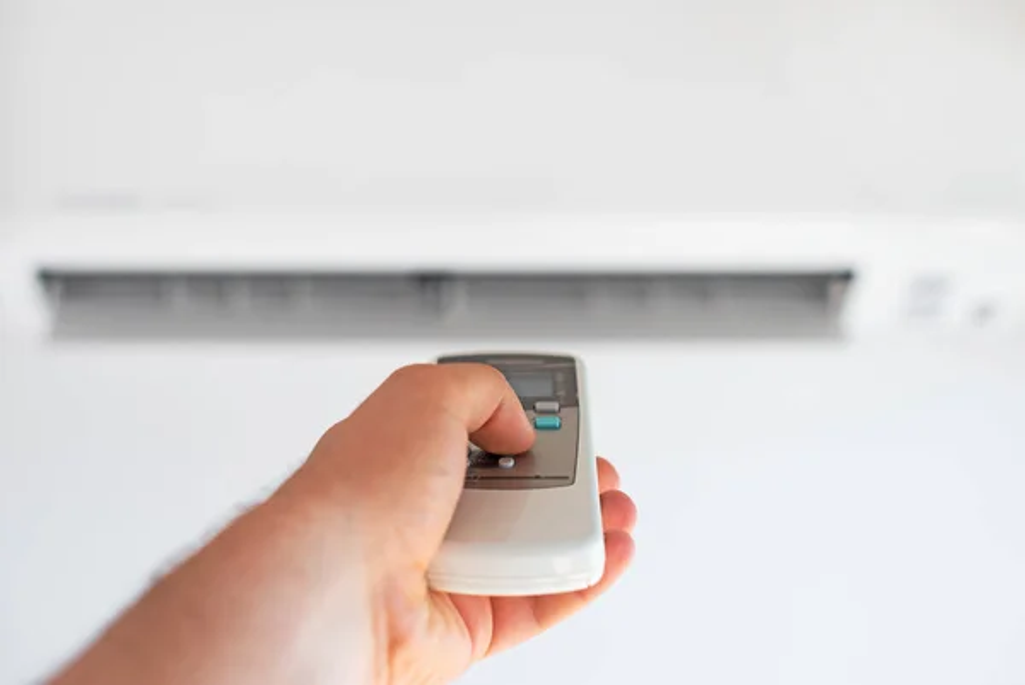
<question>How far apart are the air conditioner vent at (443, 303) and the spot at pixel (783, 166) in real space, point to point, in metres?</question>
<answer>Straight line: 0.27 m.</answer>
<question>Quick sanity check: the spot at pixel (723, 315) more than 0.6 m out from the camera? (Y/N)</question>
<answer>Y</answer>
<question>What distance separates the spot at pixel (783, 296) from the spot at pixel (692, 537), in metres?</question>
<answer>0.20 m or so.</answer>
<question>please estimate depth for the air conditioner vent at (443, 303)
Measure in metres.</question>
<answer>About 1.24 m.</answer>
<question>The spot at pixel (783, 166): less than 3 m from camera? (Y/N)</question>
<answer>Y</answer>
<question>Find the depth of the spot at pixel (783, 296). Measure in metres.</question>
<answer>The spot at pixel (783, 296) sits about 1.26 m away.</answer>
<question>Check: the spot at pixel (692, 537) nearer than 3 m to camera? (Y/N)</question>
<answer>Y</answer>
